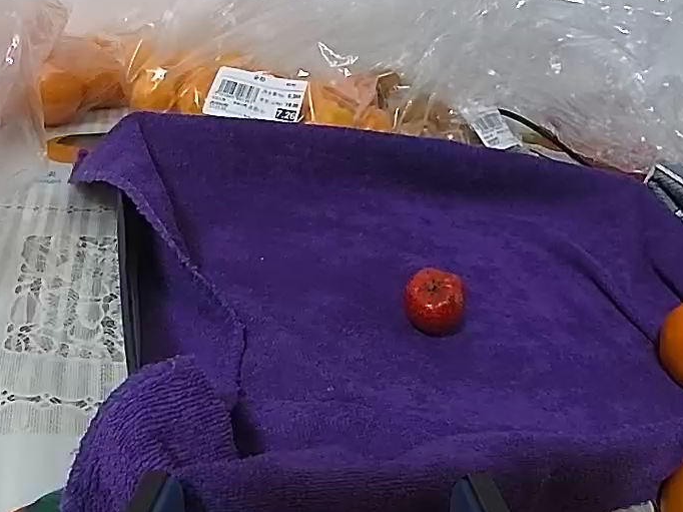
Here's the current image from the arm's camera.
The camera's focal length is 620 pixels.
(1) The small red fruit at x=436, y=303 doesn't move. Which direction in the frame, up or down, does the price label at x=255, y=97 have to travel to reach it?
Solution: down
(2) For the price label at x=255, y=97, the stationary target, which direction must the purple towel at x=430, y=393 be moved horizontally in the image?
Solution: left
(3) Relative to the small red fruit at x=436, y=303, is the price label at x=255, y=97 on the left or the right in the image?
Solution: left
